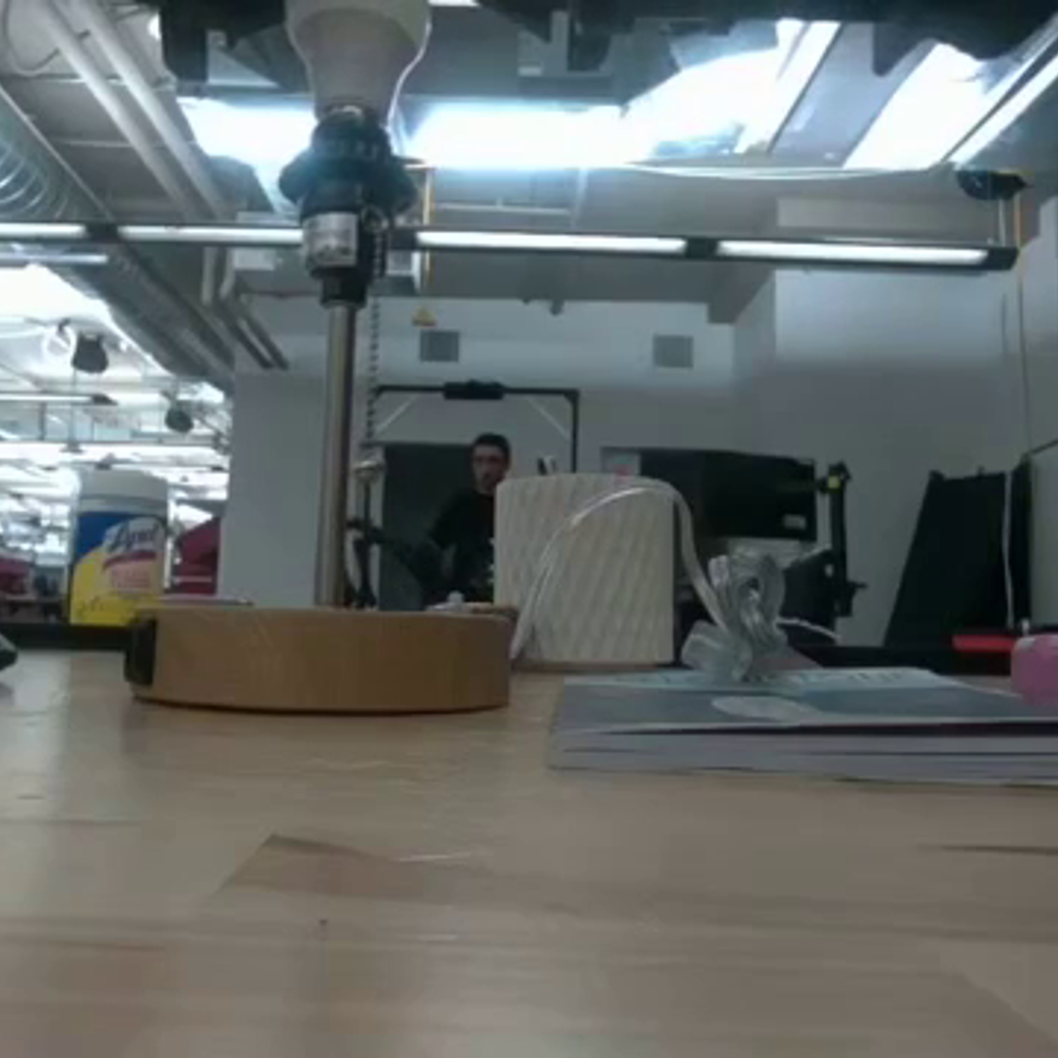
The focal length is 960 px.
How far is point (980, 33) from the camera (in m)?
0.39
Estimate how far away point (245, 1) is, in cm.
40.7
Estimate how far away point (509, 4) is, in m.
0.41
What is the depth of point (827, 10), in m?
0.39
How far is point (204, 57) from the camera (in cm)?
43.7
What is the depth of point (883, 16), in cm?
38.6
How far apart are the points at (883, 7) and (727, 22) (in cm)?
6.0
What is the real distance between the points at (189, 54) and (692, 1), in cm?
22.2
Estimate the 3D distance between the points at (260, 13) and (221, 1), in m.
0.02
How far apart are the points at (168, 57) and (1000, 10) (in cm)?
35.4
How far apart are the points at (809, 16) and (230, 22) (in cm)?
24.1
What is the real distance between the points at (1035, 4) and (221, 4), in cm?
32.8
